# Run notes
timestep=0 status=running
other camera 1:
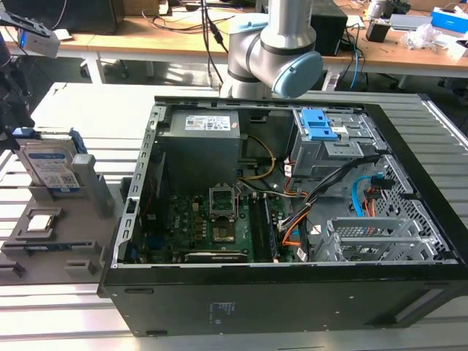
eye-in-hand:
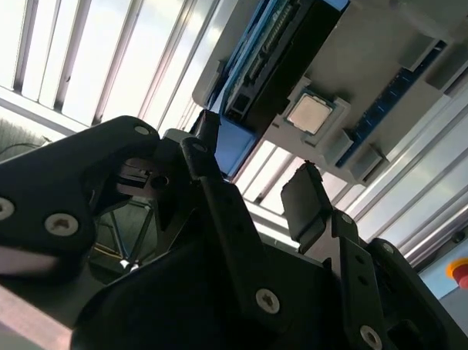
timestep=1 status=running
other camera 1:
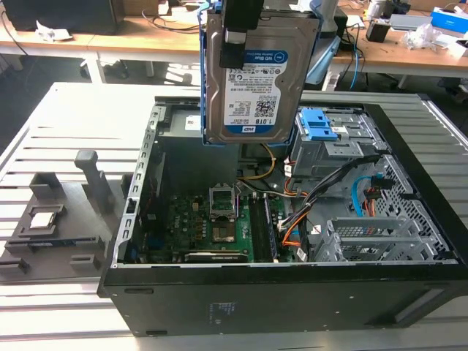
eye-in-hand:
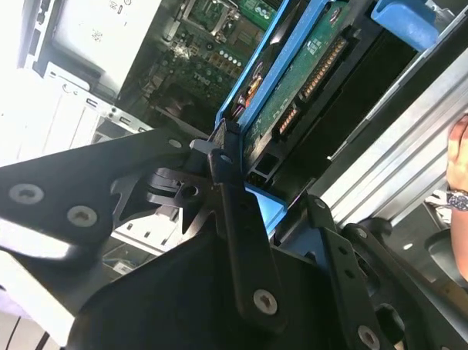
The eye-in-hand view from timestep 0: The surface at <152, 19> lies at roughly 266 mm from the camera.
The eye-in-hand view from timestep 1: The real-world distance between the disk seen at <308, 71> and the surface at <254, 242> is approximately 70 mm.
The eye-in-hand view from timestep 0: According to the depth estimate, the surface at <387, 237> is 393 mm from the camera.
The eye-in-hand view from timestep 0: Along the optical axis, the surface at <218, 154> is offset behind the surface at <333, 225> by 41 mm.
